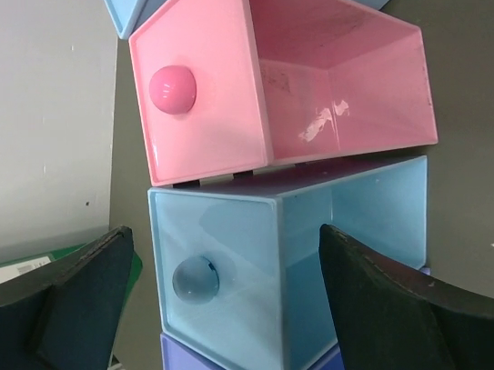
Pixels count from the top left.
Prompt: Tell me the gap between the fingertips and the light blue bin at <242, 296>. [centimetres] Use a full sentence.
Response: The Euclidean distance from the gripper fingertips to the light blue bin at <242, 296> is 2.7cm.

